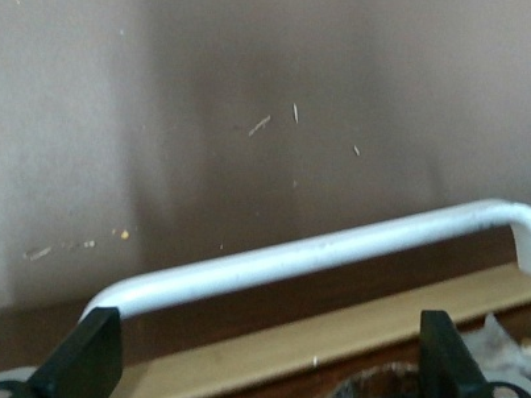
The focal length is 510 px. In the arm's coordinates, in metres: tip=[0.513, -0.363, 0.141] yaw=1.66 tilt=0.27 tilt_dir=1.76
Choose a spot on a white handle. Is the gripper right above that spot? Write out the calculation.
White handle: at (326, 249)
Going straight down, the gripper lands at: (221, 219)
Offset right in the image: about 0.025 m
Offset up in the image: about 0.016 m (measured parallel to the ground, though from here the point appears below the landing spot)
Image right, in the arm's axes = (cos(yaw), sin(yaw)) = (cos(1.66), sin(1.66)) = (-0.089, 0.996)
Image up, in the arm's axes = (-sin(yaw), cos(yaw)) = (-0.996, -0.089)
Move = offset right * image right + offset up * image up = 0.025 * (-0.089, 0.996) + 0.016 * (-0.996, -0.089) = (-0.018, 0.023) m
Goal = tip + move = (0.513, -0.363) + (-0.018, 0.023) = (0.495, -0.340) m
Length of the move = sqrt((-0.018)^2 + 0.023^2) = 0.029 m
Lined up (within 0.02 m)? 0.029 >= 0.02, so no
